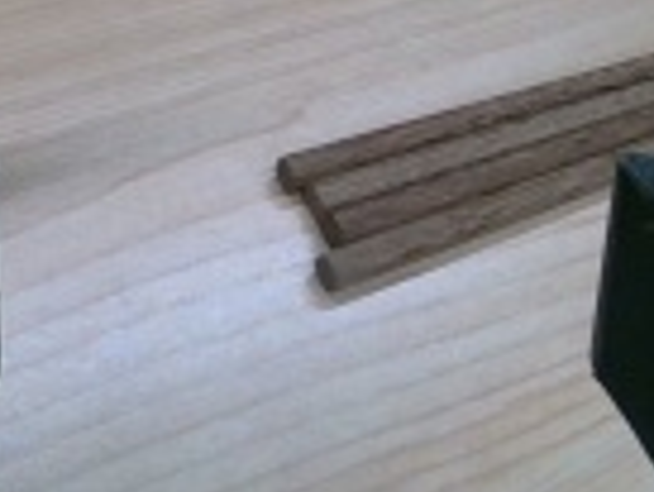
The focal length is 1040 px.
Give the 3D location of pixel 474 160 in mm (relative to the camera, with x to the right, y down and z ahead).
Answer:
(30, -18, 220)

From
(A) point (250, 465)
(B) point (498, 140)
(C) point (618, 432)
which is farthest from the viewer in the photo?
(B) point (498, 140)

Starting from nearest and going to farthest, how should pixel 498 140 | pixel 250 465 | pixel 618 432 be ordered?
pixel 250 465 → pixel 618 432 → pixel 498 140

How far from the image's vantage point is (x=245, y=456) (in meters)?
0.176

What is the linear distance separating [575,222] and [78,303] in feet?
0.346

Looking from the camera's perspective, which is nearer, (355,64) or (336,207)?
(336,207)

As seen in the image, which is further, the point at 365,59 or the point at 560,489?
the point at 365,59

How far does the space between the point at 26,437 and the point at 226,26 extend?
10.5cm

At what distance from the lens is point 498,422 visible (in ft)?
0.633

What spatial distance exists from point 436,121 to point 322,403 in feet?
0.226

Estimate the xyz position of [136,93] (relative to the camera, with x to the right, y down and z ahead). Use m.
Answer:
(-0.040, -0.032, 0.211)

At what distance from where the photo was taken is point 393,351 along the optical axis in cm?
19.5

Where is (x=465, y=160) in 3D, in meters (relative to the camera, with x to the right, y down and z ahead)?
(0.028, -0.018, 0.219)

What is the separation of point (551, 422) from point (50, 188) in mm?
102

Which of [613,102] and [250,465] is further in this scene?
[613,102]

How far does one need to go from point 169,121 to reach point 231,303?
43 millimetres

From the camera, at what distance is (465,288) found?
8.14 inches

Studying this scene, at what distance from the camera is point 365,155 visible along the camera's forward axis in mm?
212

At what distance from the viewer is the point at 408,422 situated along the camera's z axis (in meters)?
0.188

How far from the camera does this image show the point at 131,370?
178 millimetres

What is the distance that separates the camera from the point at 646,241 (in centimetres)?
9.5

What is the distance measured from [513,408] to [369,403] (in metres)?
0.027

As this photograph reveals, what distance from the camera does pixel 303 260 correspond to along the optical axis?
0.656ft
